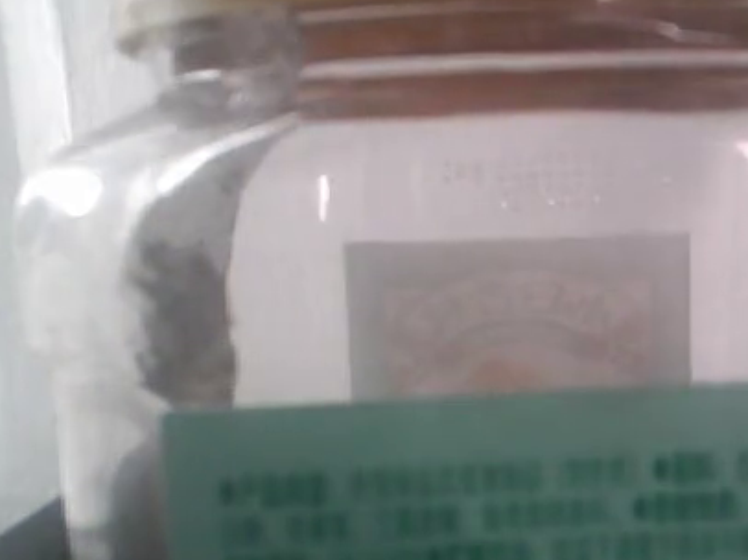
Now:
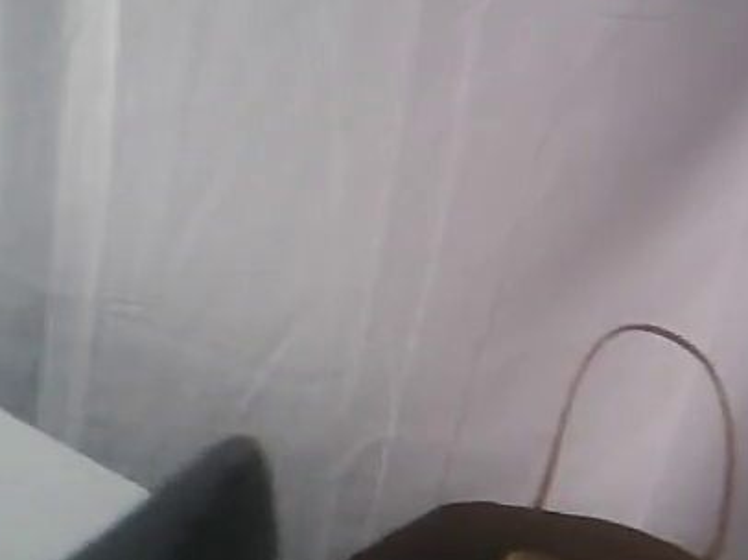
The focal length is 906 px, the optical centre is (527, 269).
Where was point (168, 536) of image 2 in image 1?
on the gripper
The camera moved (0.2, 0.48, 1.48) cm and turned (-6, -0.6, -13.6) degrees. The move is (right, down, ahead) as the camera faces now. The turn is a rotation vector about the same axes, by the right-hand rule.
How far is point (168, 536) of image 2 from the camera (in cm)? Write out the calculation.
Same point in image 1: it moves with the camera, so can't triangulate
Depth by eye ≈ 9.0 cm
